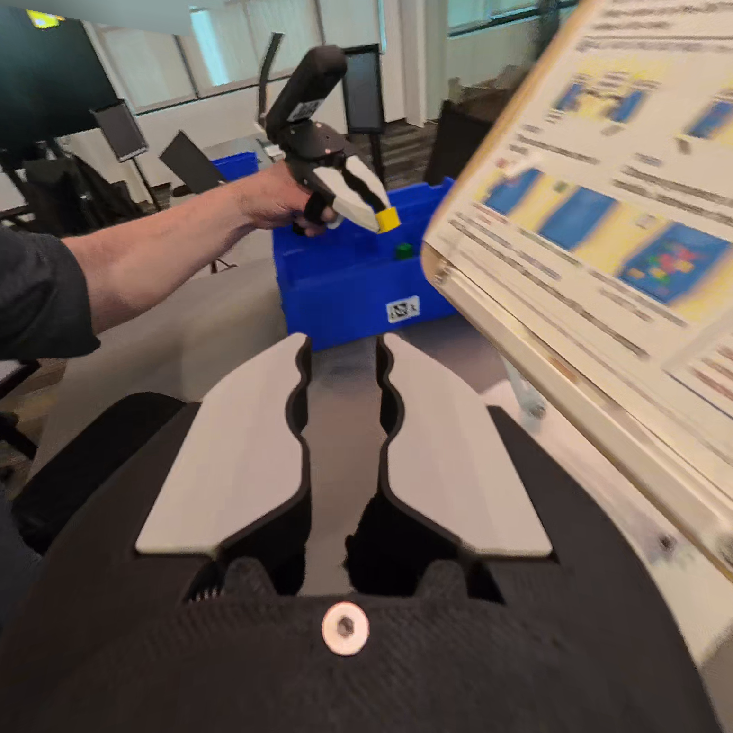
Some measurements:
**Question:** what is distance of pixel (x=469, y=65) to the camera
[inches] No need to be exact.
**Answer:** about 179 in

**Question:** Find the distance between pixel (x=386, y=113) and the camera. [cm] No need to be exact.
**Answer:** about 488 cm

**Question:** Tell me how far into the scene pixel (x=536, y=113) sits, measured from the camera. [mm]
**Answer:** about 258 mm

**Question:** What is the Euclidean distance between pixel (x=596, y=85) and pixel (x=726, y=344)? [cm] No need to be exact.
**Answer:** about 17 cm

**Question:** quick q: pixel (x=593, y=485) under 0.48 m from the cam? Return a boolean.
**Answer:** true

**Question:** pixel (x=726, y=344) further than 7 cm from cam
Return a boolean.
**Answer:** true

